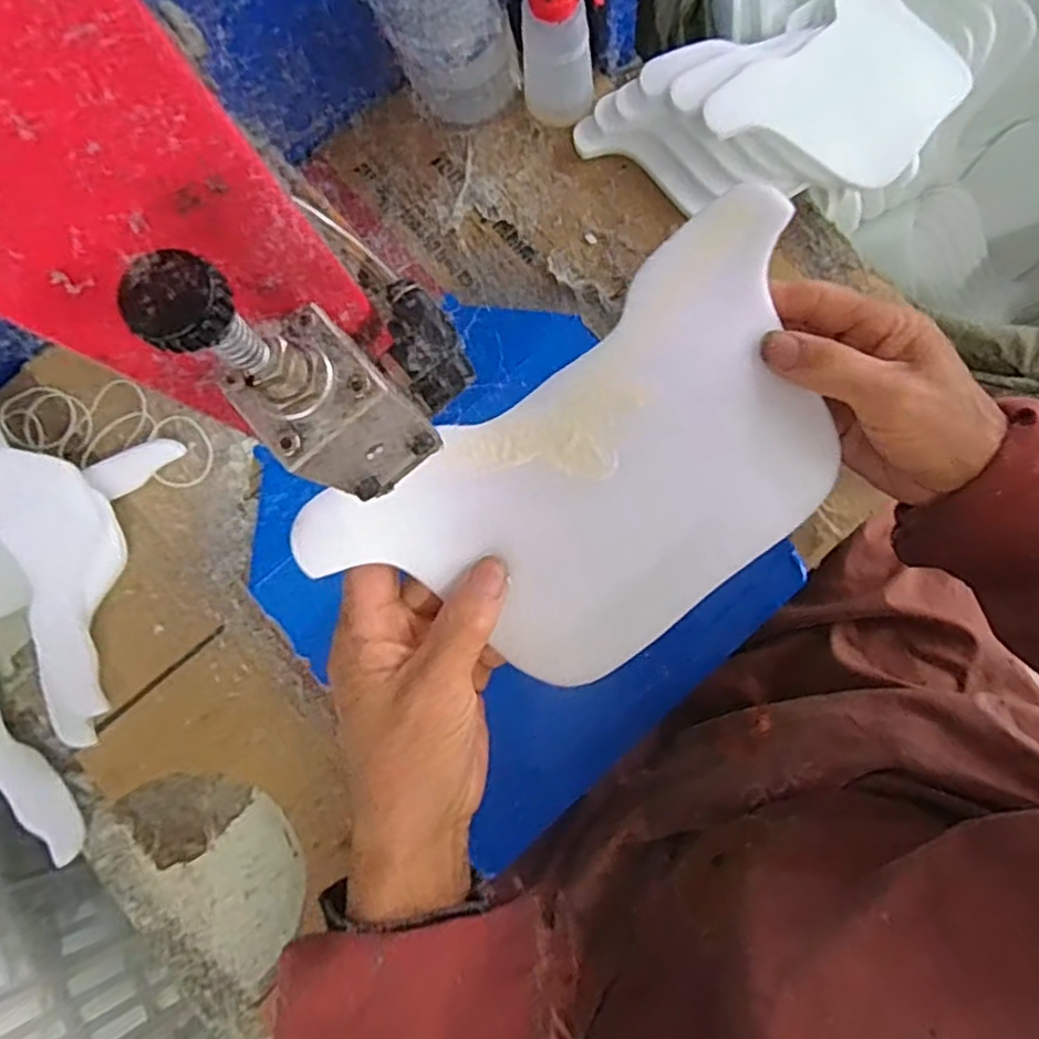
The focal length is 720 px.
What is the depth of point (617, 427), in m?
0.303
